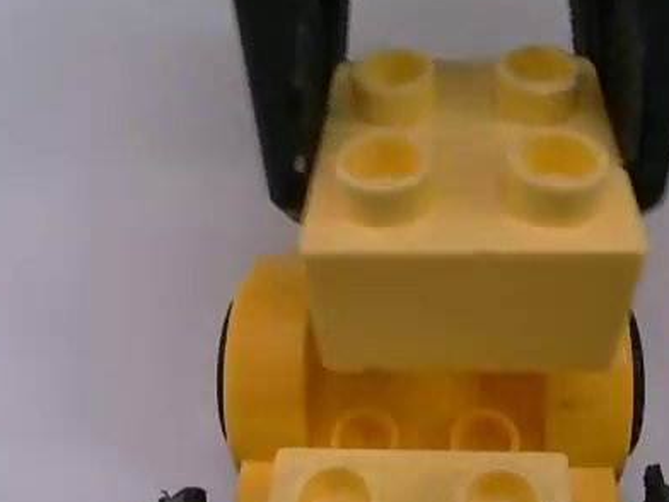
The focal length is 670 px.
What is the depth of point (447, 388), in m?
0.090
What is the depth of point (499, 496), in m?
0.072
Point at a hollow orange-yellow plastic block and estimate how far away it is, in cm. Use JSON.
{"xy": [471, 238], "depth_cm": 6.4}
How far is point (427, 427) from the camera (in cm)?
9.0
